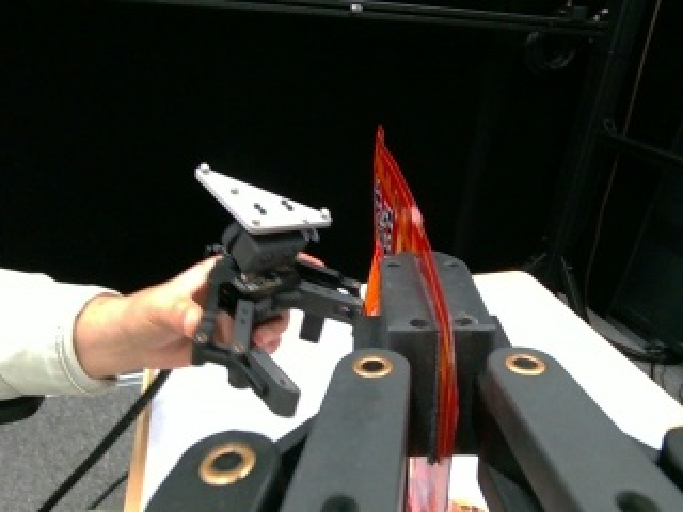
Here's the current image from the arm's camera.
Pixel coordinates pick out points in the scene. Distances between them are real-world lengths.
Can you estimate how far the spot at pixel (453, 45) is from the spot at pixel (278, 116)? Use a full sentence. The real-world distance between the spot at pixel (278, 116) and the spot at pixel (453, 45) is approximately 53 centimetres.
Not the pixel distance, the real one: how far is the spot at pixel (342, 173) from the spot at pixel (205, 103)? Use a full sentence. The segment joining the spot at pixel (342, 173) and the spot at pixel (205, 103) has a length of 41 centimetres.
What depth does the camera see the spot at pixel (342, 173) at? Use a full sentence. Measured from the camera, the spot at pixel (342, 173) is 138 centimetres away.
